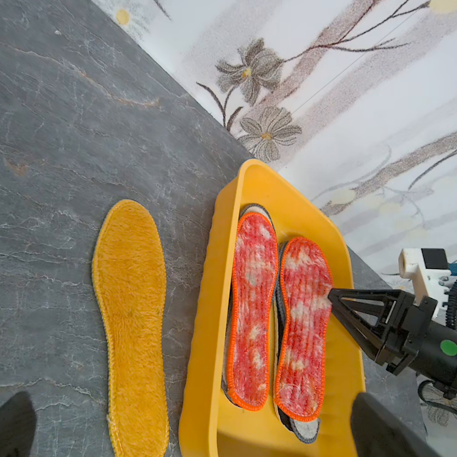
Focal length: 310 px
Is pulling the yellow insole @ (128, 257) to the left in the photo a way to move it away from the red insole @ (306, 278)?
Yes
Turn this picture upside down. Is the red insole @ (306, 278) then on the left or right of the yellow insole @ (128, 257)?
Left
